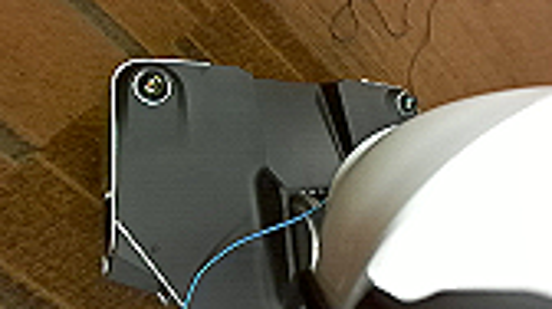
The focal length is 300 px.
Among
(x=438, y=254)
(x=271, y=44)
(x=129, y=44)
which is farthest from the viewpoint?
(x=271, y=44)

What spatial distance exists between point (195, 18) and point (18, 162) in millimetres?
542

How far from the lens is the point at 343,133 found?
0.62 metres

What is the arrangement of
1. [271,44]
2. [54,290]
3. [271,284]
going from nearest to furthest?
[271,284]
[54,290]
[271,44]

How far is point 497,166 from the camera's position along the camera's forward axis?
10.0 cm

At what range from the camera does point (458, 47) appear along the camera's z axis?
135.3 centimetres

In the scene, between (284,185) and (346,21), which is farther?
(346,21)

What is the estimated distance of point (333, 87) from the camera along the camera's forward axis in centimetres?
64.4

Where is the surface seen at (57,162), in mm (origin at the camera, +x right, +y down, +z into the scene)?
(-454, 17, 619)

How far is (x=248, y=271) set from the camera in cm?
42.6

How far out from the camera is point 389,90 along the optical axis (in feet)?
2.27

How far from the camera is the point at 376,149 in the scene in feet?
0.48

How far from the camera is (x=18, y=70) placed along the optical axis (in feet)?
2.05

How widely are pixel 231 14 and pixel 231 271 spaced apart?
2.430 ft

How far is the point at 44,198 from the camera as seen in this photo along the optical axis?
1.960ft

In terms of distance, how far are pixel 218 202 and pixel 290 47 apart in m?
0.68

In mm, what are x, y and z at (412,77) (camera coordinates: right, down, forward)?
(542, -308, 1183)

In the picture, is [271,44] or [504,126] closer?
[504,126]

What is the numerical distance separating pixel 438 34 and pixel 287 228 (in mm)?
1271

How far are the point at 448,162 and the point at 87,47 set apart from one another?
0.81 m

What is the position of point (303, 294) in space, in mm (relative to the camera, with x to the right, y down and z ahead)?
(12, 59, 125)

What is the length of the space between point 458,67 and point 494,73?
243mm

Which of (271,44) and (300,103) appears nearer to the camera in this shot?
(300,103)
